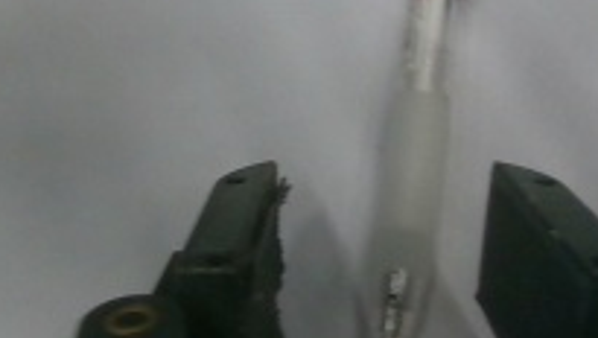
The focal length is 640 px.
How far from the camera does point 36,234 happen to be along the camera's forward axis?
12.9 centimetres

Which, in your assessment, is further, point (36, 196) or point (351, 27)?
point (351, 27)

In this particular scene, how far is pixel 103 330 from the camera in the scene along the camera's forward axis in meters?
0.069

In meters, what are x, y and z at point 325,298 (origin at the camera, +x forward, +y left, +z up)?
(0.119, -0.005, -0.024)

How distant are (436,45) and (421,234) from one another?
46 millimetres

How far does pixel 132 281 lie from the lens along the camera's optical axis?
0.123 meters

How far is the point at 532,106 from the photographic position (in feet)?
0.458

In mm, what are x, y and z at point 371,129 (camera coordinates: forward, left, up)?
(138, -16, 9)

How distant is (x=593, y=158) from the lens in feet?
0.433

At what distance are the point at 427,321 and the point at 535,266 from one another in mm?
41

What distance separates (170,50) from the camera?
0.152 metres

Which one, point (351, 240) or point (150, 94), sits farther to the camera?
point (150, 94)

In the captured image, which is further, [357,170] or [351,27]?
[351,27]

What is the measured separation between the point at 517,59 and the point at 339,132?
0.152 ft

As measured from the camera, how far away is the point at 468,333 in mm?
114

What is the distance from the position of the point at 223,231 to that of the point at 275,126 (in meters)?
0.060

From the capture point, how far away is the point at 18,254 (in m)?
0.127

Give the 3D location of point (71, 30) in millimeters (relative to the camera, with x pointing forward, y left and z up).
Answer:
(156, 55, 34)

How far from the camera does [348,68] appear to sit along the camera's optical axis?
0.147 meters

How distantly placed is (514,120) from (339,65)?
0.041 m
